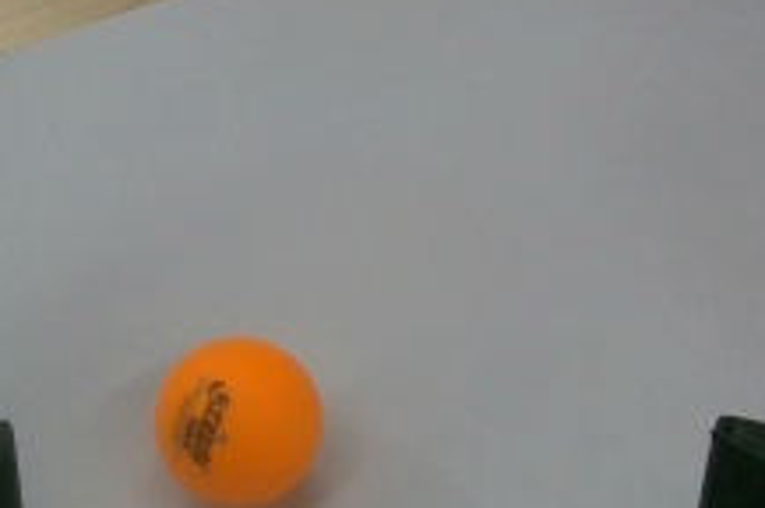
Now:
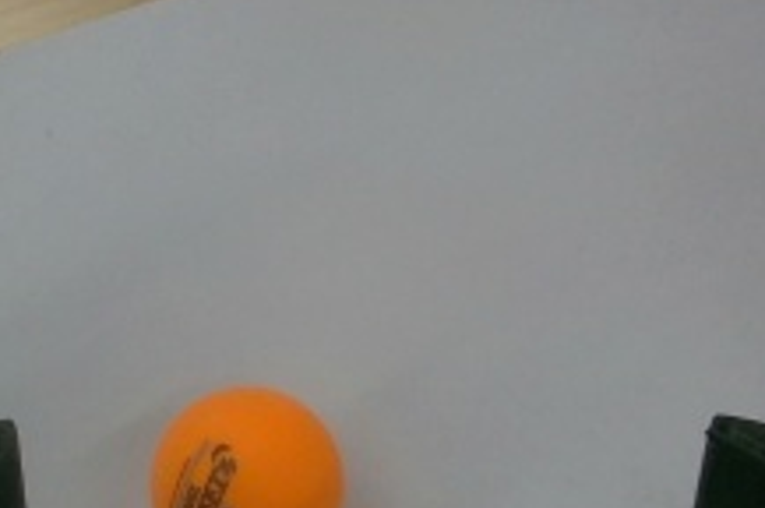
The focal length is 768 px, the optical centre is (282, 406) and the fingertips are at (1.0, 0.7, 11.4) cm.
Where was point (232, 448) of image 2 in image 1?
[226, 385]
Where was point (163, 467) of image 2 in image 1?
[166, 405]
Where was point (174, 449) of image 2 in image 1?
[175, 389]
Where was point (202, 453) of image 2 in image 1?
[200, 389]
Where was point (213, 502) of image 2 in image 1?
[210, 431]
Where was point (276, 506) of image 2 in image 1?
[266, 439]
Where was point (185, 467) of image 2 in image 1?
[185, 402]
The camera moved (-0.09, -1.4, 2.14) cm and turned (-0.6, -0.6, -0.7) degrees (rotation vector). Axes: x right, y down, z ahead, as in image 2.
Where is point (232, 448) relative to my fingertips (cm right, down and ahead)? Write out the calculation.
Same point in image 1: (226, 385)
Lens distortion: small
Without the rotation = (226, 385) rotated by (0.6, 0.6, 0.7) degrees = (234, 376)
Shift in y = 376 - 448 = -72 px
Pixels from centre = 376 - 406 = -30 px
Depth = (focal length * move down - pixels from centre * move ahead) / shift = (768 * (-1.4) - (-30) * 2.14) / (-72) = (-1075.2 - (-64.2)) / (-72) = -1011 / (-72) = 14.0 cm
Right of the camera = (x - centre x) * depth / focal length = (232 - 282) * 14.0 / 768 = -0.9 cm
Down from the camera = (y - centre y) * depth / focal length = (448 - 406) * 14.0 / 768 = 0.8 cm
From the fingertips = (right, down, depth) - fingertips = (-0.9, 0.8, 14.0) - (1.0, 0.7, 11.4) = (-1.9, 0.1, 2.6) cm
Between the fingers? no
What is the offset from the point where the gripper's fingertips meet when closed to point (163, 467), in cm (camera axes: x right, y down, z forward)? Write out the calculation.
Same point in image 1: (166, 405)
Lens distortion: small
Without the rotation = (166, 405) rotated by (0.6, 0.6, 0.7) degrees = (174, 396)
Shift in y = 396 - 467 = -71 px
Pixels from centre = 396 - 406 = -10 px
Depth = (focal length * move down - pixels from centre * move ahead) / shift = (768 * (-1.4) - (-10) * 2.14) / (-71) = (-1075.2 - (-21.4)) / (-71) = -1053.8 / (-71) = 14.8 cm
Right of the camera = (x - centre x) * depth / focal length = (163 - 282) * 14.8 / 768 = -2.3 cm
Down from the camera = (y - centre y) * depth / focal length = (467 - 406) * 14.8 / 768 = 1.2 cm
From the fingertips = (right, down, depth) - fingertips = (-2.3, 1.2, 14.8) - (1.0, 0.7, 11.4) = (-3.3, 0.5, 3.4) cm
Between the fingers? no
